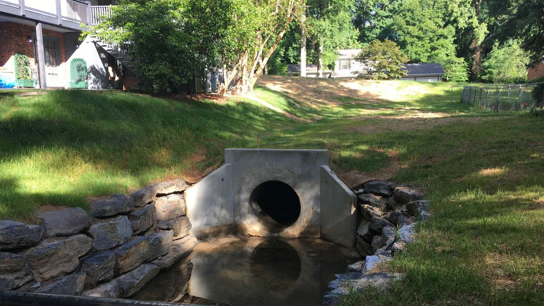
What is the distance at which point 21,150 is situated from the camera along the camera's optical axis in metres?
8.44

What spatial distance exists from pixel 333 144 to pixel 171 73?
605 cm

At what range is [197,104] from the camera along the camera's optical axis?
1586 cm

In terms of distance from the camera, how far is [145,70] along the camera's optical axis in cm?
1445

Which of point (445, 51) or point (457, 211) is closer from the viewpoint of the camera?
point (457, 211)

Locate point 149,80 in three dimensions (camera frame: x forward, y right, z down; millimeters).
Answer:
(15261, -4441, -2615)

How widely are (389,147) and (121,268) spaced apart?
8096mm

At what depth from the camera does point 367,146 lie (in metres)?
12.7

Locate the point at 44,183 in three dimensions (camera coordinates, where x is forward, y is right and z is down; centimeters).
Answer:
(783, -420, 57)

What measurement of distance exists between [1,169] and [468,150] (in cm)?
1057

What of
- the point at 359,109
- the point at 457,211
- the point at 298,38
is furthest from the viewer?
the point at 298,38

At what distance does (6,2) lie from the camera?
17063 millimetres

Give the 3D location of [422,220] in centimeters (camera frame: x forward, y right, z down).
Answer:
(696, 251, 113)

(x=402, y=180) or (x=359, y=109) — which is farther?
(x=359, y=109)

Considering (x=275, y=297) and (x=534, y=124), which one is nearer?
(x=275, y=297)

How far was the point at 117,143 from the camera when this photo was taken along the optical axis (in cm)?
1042

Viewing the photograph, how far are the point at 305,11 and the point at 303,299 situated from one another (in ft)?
105

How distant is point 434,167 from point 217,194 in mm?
5812

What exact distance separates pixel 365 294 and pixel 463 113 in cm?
1969

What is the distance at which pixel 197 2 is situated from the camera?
1521 cm

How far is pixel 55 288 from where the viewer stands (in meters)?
6.38

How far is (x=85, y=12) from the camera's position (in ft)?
70.1

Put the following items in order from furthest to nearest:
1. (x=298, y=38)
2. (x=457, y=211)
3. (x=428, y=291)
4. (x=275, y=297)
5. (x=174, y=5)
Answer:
1. (x=298, y=38)
2. (x=174, y=5)
3. (x=275, y=297)
4. (x=457, y=211)
5. (x=428, y=291)
